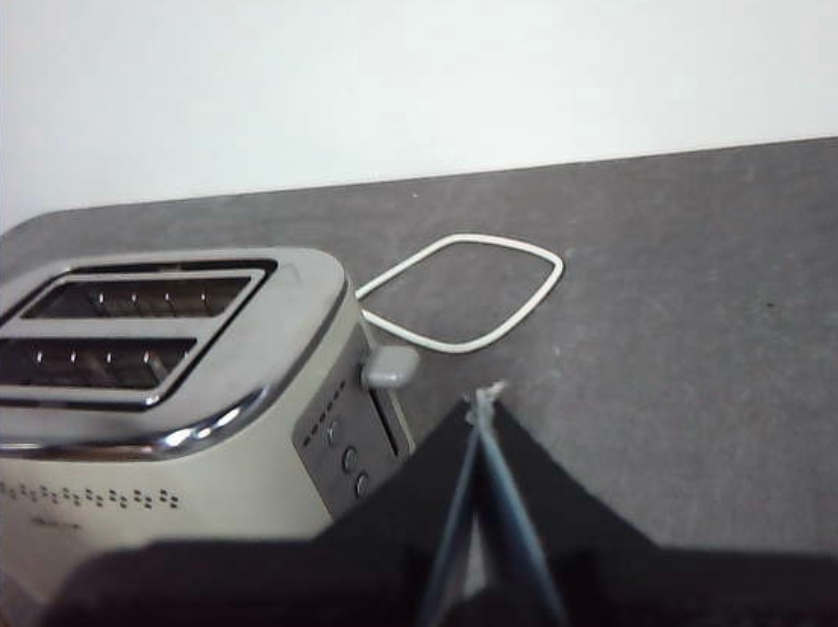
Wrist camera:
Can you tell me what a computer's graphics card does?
A graphics card processes and produces the images shown on a computer's display.
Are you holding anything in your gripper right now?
No, my gripper doesn't appear to be holding anything.
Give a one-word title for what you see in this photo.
Toaster
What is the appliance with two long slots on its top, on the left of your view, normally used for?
It is normally used for toasting slices of bread.
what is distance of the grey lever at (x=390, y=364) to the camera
364 millimeters
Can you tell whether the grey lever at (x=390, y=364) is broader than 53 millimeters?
No
